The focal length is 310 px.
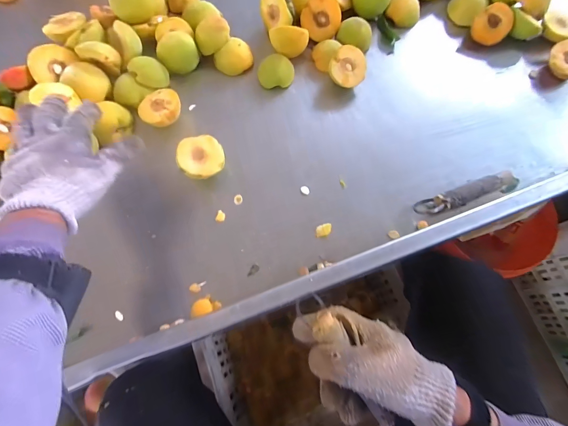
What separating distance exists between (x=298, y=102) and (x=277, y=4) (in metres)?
0.162

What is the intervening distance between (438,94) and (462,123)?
0.061 meters

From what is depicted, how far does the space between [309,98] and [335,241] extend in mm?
234

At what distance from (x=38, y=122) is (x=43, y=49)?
0.204 m

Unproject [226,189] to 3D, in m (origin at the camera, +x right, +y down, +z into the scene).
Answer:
(-0.081, -0.033, 0.445)

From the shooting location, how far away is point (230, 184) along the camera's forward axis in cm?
44.7

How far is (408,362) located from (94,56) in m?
0.571

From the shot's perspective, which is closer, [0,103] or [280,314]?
[0,103]

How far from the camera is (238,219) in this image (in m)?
0.429

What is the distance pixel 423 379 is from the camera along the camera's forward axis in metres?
0.261

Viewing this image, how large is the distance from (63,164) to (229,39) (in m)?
0.315

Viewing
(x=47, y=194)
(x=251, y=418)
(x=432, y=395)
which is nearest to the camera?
(x=432, y=395)

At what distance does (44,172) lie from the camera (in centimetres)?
30.7

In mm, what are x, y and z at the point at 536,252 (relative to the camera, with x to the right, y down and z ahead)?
(474, 75, 562)

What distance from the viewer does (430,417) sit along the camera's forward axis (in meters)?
0.254

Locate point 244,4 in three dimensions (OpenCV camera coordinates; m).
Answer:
(-0.070, -0.378, 0.563)

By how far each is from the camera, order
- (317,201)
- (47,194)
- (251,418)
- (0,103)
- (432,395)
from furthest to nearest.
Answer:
(251,418)
(0,103)
(317,201)
(47,194)
(432,395)

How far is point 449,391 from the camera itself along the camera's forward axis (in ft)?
0.850

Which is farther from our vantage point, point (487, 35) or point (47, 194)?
point (487, 35)

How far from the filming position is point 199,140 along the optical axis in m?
0.427

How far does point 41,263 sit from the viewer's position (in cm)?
26.3

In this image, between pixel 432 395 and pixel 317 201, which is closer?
pixel 432 395

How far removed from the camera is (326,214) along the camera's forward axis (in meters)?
0.426
